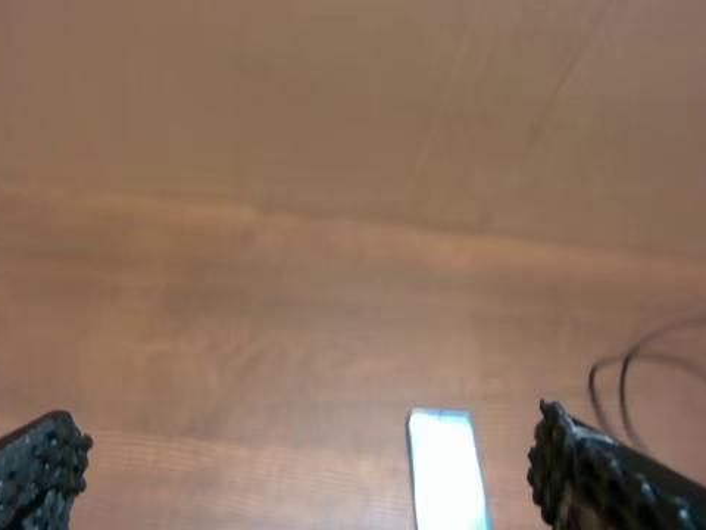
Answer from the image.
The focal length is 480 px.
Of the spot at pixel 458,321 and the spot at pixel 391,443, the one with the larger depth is the spot at pixel 458,321.
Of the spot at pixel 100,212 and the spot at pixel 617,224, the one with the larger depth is the spot at pixel 617,224.
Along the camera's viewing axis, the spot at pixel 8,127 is 64.2 cm out.
